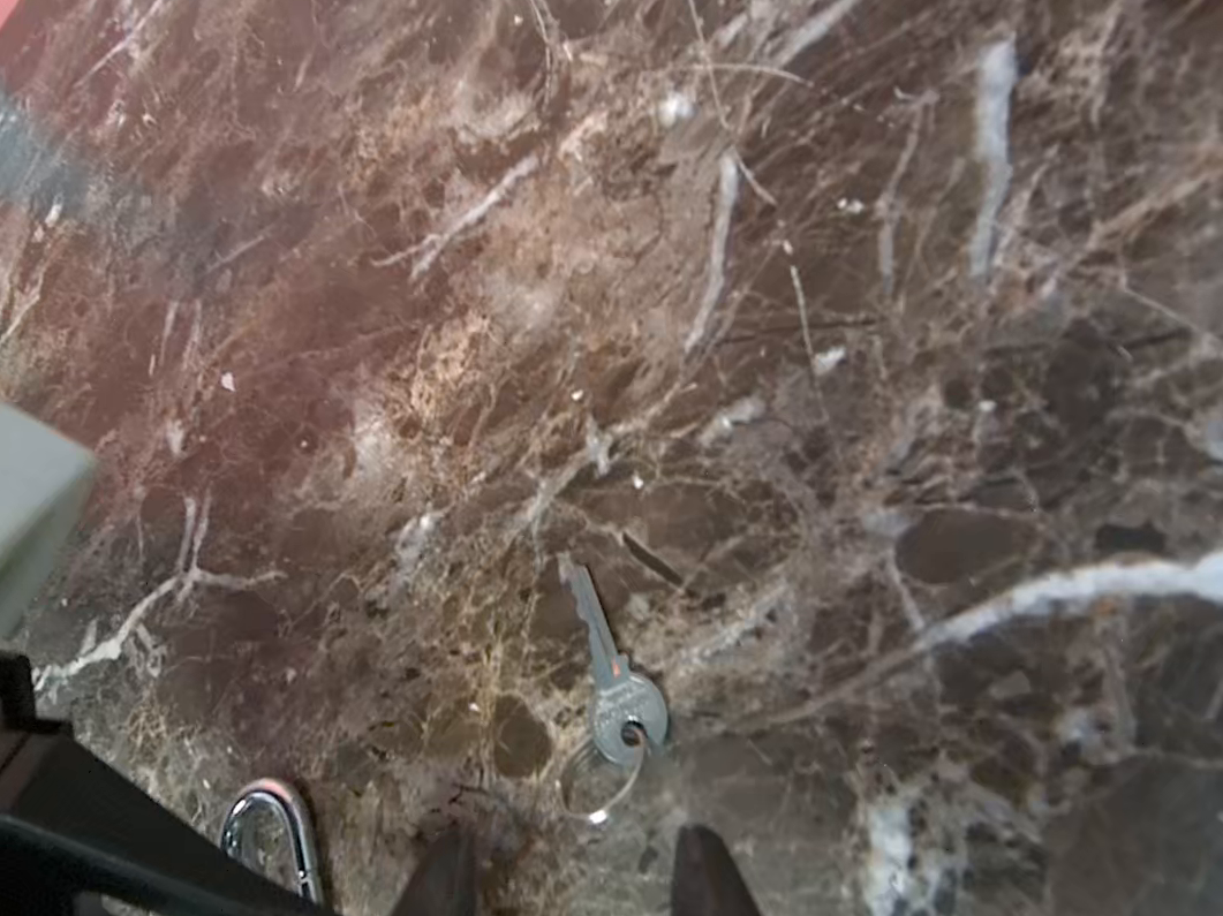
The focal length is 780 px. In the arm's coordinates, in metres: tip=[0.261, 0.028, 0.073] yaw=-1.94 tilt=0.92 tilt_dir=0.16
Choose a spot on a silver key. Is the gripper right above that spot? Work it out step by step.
Silver key: at (631, 702)
Where the gripper would land: (743, 801)
Error right in the picture ≈ -0.021 m
Error up in the picture ≈ 0.016 m
Picture right, in the arm's axes = (cos(yaw), sin(yaw)) = (cos(-1.94), sin(-1.94)) = (-0.361, -0.933)
Picture up, in the arm's axes = (-sin(yaw), cos(yaw)) = (0.933, -0.361)
Move = error right × picture right + error up × picture up = -0.021 × (-0.361, -0.933) + 0.016 × (0.933, -0.361) = (0.023, 0.014) m
Target = tip + move = (0.261, 0.028) + (0.023, 0.014) = (0.284, 0.042) m
Distance to move = √(0.023² + 0.014²) = 0.027 m
Lined up (within 0.02 m)? 0.027 ≥ 0.02, so no
